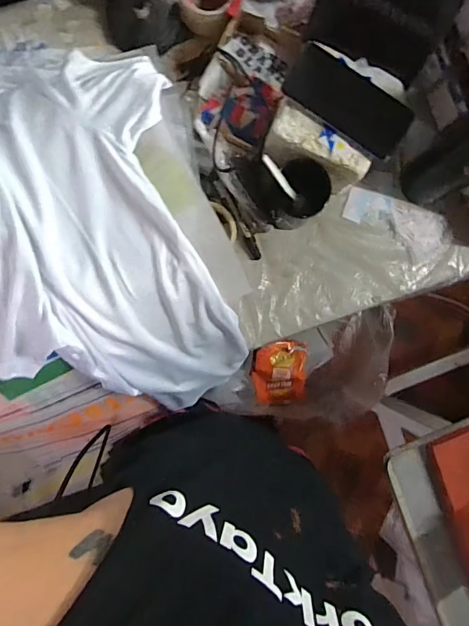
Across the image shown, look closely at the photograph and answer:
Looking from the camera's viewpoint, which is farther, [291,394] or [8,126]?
[291,394]

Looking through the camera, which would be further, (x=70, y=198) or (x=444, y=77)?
(x=444, y=77)

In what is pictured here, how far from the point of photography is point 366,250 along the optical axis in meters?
0.695

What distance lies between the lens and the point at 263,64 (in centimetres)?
64.2

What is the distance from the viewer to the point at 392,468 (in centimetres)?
58.2

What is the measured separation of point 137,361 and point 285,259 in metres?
0.296

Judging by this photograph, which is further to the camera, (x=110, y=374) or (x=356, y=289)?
(x=356, y=289)

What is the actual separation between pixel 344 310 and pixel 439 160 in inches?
10.44

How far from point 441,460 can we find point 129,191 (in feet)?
1.946

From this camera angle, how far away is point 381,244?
697mm

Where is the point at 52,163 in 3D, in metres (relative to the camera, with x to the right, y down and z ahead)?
(-0.181, -0.149, 0.428)

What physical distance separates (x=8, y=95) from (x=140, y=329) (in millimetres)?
276

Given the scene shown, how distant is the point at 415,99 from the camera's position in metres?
0.704

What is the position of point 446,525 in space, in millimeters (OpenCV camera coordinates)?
(285, 286, 578)

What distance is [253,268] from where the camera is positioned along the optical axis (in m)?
0.680

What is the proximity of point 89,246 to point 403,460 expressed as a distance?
48.2 centimetres

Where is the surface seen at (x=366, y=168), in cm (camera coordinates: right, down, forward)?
(17.7, -19.4, 57.9)

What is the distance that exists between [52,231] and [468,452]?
0.626 meters

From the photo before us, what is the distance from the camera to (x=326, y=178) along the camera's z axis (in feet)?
1.937

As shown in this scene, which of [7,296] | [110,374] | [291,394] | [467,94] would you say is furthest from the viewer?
[291,394]

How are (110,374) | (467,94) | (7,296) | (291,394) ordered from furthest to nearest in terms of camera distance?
(291,394)
(467,94)
(110,374)
(7,296)

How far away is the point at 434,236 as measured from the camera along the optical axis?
0.704 meters

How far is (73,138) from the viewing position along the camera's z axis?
43.2 centimetres
